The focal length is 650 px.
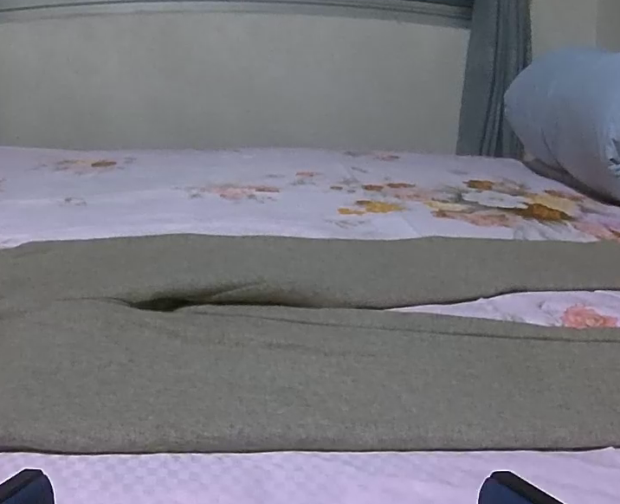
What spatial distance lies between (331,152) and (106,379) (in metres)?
1.176

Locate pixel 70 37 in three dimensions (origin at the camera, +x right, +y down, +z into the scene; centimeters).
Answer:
(-72.9, -68.4, 184.5)

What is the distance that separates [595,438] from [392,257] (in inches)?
13.90

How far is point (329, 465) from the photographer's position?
1.071 feet

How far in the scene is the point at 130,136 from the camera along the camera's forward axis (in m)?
1.933

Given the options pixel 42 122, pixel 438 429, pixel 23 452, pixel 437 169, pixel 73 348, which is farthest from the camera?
pixel 42 122

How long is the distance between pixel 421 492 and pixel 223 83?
1790 millimetres

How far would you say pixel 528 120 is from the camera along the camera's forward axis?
1455 millimetres

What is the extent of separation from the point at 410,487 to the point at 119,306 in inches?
11.50

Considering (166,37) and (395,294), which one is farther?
(166,37)

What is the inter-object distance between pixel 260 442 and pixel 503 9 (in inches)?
76.13

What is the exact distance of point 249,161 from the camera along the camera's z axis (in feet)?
4.328

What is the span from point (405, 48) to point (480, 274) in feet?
5.020

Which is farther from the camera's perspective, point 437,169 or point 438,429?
point 437,169

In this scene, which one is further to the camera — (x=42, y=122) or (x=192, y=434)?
(x=42, y=122)

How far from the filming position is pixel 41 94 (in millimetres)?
1863

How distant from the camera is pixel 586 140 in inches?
46.00

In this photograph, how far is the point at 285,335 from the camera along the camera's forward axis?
480mm

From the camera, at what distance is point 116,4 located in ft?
6.160

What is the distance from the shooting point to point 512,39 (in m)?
1.947

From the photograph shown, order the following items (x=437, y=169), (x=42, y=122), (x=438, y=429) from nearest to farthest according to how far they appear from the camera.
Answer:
(x=438, y=429)
(x=437, y=169)
(x=42, y=122)

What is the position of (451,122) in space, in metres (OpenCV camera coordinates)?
(0.471, -0.435, 2.098)

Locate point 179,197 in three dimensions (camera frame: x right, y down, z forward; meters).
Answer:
(-0.193, -0.084, 0.951)
